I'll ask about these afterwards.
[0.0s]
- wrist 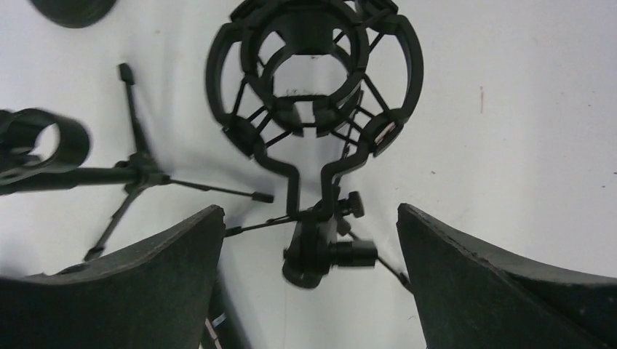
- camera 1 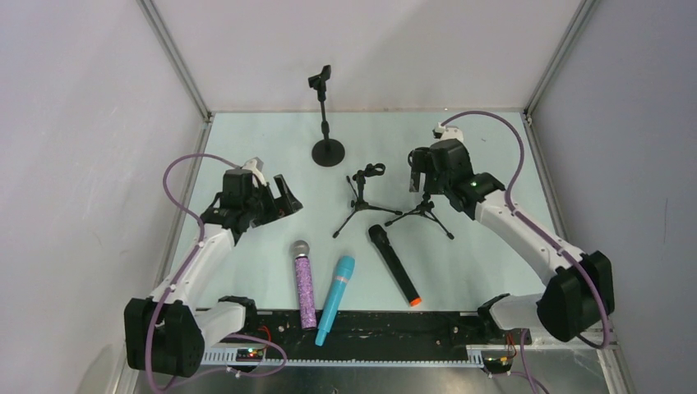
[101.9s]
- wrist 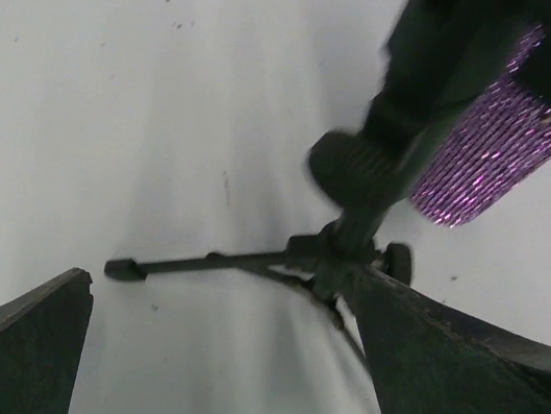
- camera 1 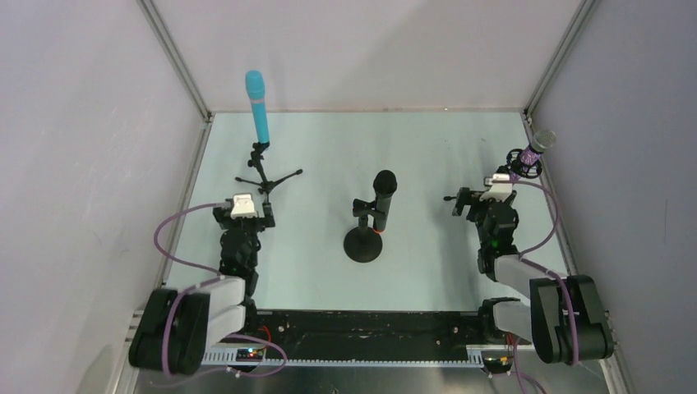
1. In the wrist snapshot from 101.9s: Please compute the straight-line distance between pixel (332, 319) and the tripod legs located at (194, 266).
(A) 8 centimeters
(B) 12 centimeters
(A) 8 centimeters
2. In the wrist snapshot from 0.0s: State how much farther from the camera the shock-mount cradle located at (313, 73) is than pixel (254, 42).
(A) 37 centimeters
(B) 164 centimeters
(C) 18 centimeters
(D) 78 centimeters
(C) 18 centimeters
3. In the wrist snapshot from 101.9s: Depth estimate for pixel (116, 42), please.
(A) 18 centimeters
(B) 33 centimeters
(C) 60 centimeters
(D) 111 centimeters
(B) 33 centimeters
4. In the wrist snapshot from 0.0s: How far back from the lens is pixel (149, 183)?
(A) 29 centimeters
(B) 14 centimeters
(A) 29 centimeters
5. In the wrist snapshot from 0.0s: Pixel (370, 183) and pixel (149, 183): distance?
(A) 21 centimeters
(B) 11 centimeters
(A) 21 centimeters
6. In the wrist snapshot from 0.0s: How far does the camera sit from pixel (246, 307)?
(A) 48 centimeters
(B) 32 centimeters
(B) 32 centimeters
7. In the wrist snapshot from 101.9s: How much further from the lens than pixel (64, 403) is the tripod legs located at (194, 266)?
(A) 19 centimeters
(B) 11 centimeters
(B) 11 centimeters
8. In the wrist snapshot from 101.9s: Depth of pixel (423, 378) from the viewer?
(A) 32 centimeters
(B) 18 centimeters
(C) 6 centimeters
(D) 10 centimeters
(D) 10 centimeters
